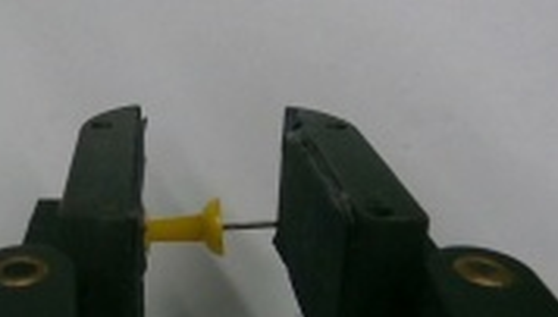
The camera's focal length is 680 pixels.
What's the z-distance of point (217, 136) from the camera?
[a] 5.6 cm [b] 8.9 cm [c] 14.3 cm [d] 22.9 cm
c

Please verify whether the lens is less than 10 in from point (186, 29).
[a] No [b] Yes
b

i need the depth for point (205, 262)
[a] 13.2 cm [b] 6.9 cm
a

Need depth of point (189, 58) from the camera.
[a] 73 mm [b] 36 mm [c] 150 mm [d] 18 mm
c

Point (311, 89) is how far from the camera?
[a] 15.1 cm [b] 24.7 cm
a

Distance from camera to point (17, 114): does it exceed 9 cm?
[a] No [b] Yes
b

